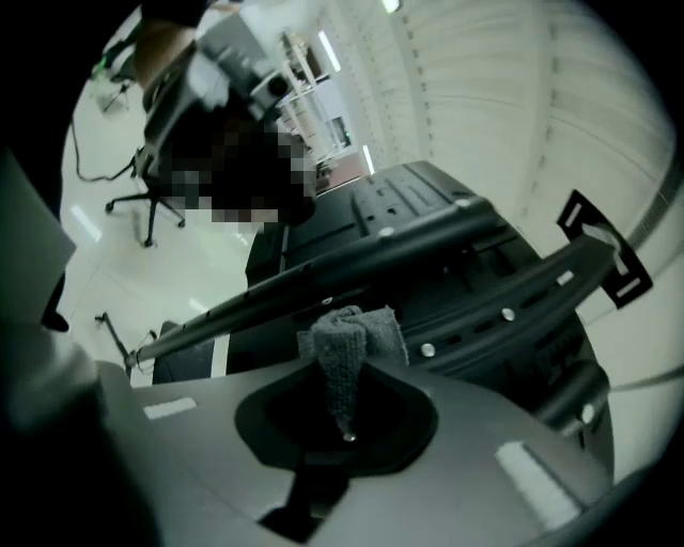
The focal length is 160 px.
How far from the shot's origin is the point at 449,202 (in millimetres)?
343

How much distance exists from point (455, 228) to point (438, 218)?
0.86 inches

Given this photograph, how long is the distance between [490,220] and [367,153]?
5.426 m

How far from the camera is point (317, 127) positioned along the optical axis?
3778 mm

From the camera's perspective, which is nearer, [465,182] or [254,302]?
[254,302]

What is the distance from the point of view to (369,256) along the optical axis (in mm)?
166

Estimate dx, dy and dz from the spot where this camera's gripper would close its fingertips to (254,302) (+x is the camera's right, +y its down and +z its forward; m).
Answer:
(-0.106, -0.015, 0.084)

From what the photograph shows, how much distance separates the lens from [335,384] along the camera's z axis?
86 mm

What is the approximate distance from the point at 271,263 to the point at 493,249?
1.606 feet

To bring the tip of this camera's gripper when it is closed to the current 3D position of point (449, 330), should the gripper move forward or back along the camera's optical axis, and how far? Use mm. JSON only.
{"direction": "forward", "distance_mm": 27}

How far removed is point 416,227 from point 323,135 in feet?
18.504

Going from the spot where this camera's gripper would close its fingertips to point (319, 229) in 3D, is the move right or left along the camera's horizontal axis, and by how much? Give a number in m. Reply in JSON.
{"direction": "left", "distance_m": 0.062}

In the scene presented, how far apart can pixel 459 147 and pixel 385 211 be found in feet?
7.586

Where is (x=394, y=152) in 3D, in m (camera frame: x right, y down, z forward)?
(1.246, -2.911, 3.254)

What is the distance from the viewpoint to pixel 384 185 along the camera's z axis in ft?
1.025

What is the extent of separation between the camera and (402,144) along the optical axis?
273.9cm

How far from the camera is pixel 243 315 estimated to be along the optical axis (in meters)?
0.196

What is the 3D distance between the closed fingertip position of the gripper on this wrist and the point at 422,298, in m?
0.112

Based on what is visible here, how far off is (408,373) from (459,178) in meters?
2.654

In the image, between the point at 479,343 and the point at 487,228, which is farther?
the point at 487,228

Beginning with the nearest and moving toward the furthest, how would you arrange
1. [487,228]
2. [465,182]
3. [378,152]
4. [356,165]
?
[487,228] < [465,182] < [378,152] < [356,165]

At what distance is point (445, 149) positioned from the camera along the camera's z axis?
67.03 inches

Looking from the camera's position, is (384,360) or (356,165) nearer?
(384,360)

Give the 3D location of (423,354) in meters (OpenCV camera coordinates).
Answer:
(0.075, 0.075, 0.131)

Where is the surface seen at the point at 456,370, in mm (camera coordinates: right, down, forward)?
(100, 85, 112)

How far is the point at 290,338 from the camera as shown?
25.7cm

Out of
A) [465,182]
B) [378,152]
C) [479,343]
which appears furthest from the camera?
[378,152]
